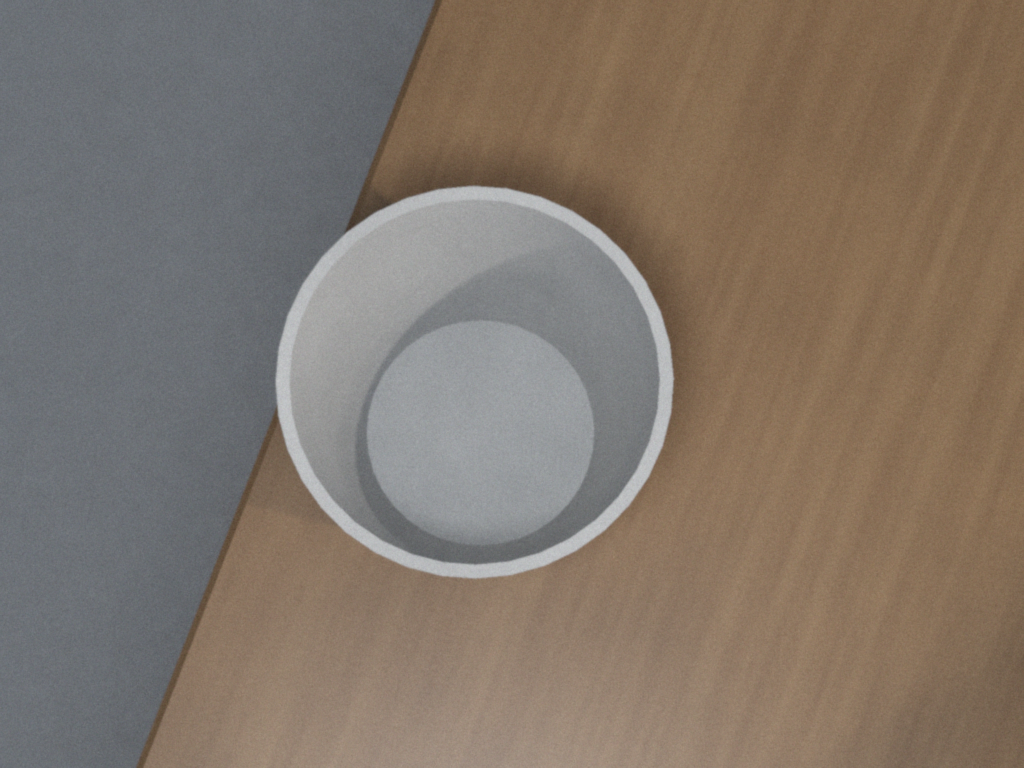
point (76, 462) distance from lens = 1.66m
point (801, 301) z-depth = 0.81m
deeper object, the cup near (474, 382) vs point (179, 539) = point (179, 539)
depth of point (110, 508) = 1.65m
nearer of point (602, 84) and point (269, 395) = point (602, 84)
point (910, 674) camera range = 0.80m
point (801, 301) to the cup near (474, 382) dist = 0.08m
